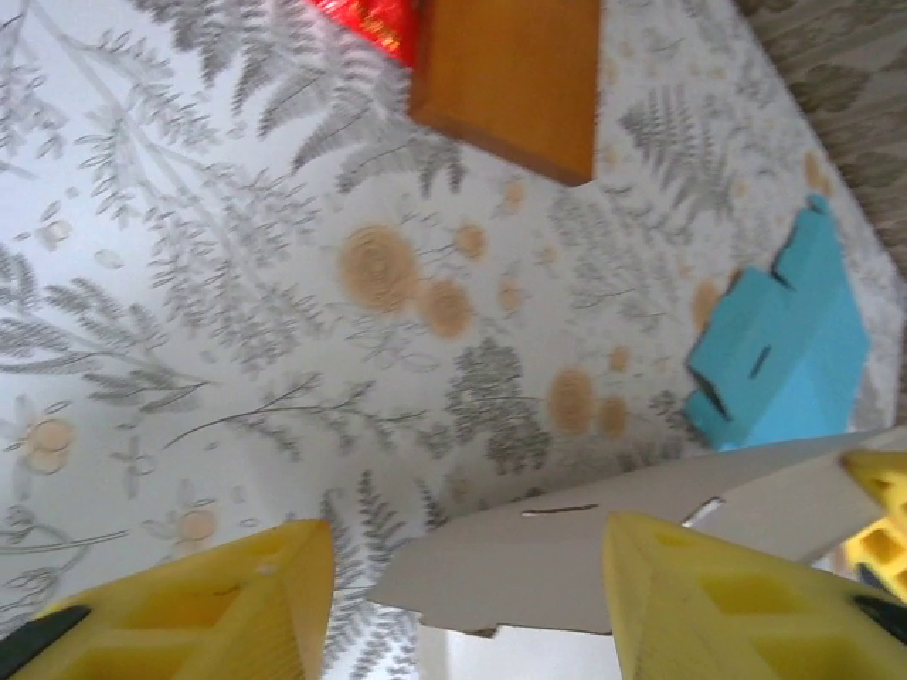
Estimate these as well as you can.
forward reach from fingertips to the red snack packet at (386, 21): 0.21m.
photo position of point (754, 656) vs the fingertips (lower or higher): Lower.
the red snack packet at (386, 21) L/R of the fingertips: Left.
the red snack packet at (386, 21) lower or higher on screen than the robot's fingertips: Higher.
